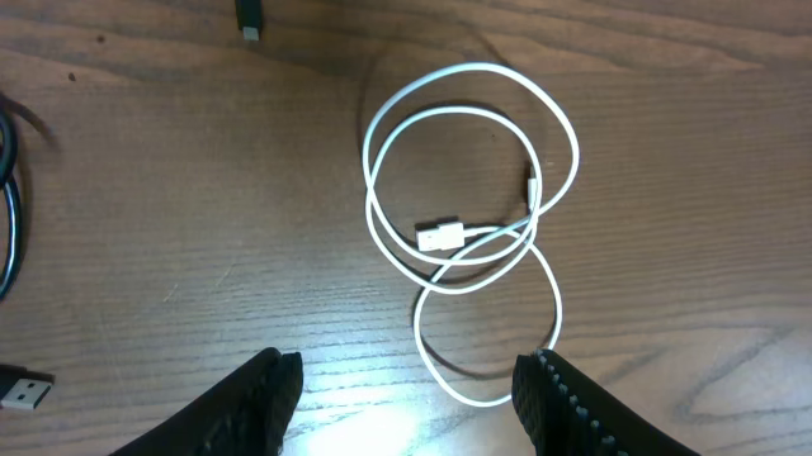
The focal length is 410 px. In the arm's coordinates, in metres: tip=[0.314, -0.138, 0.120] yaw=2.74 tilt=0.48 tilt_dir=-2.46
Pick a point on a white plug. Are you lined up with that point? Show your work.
White plug: pixel (444, 238)
Spot straight below the gripper: (349, 281)
Gap right in the image ≈ 0.051 m
Gap up in the image ≈ 0.024 m
Image right, in the arm's axes = (cos(yaw), sin(yaw)) = (cos(2.74), sin(2.74)) = (-0.920, 0.391)
Image up, in the arm's axes = (-sin(yaw), cos(yaw)) = (-0.391, -0.920)
Move = gap right * image right + gap up * image up = 0.051 * (-0.920, 0.391) + 0.024 * (-0.391, -0.920) = (-0.056, -0.002) m
Goal = tip + move = (0.314, -0.138) + (-0.056, -0.002) = (0.258, -0.140) m
Length of the move = sqrt((-0.056)^2 + (-0.002)^2) = 0.056 m
Lined up (within 0.02 m)? 0.056 >= 0.02, so no
